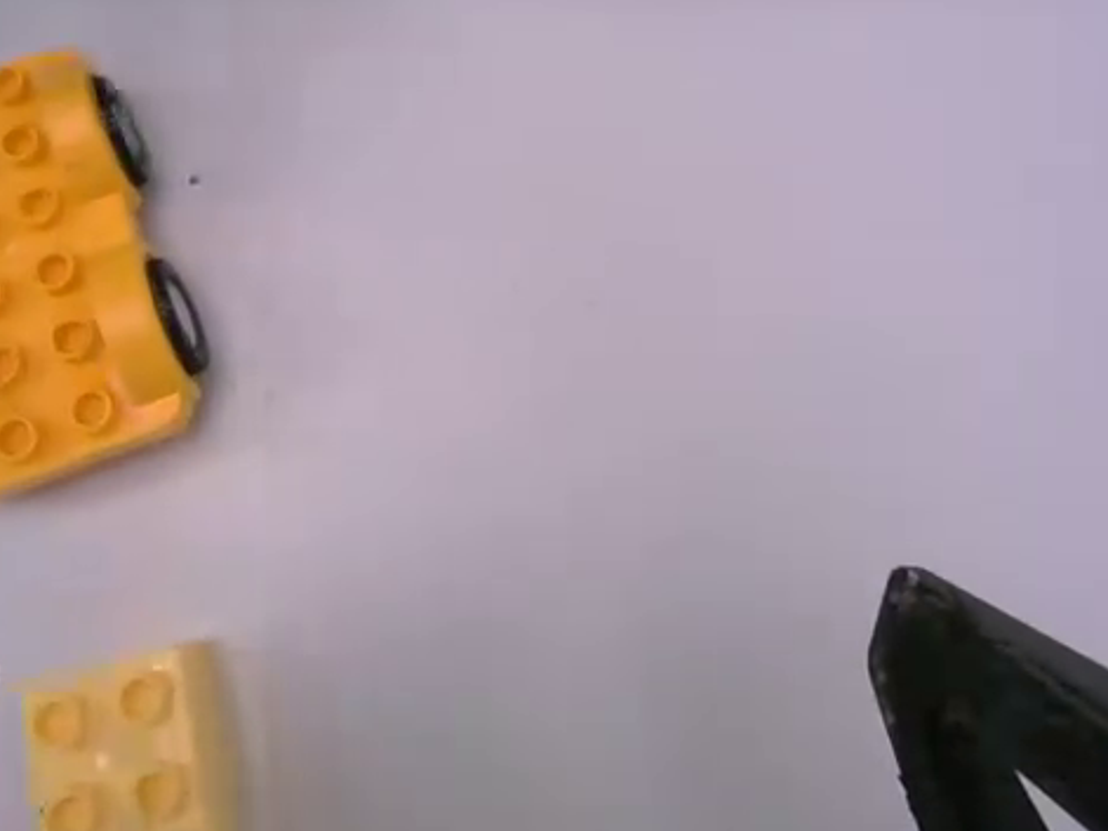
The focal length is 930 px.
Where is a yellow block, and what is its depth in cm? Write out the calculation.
Location: (125, 738)
Endpoints: (28, 756), (228, 741)
Size in pixels = sqrt((228 - 28)^2 + (756 - 741)^2) = 201 px
Actual size: about 3.6 cm
Depth = focal length * actual size / size in pixels = 930 * 3.6 / 201 = 16.7 cm
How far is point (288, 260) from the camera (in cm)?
21.6
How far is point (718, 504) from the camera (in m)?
0.197
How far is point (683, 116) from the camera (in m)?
0.225
